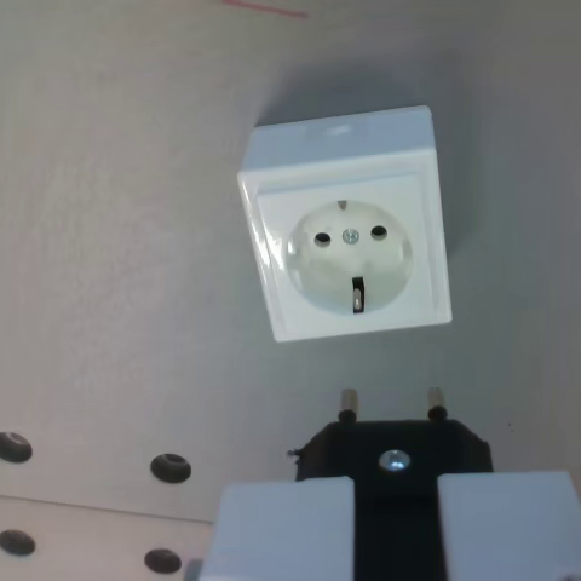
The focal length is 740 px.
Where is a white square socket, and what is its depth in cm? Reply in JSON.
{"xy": [341, 190], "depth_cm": 22.1}
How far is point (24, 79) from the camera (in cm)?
25.5
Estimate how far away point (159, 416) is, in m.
0.323
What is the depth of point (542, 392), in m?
0.315
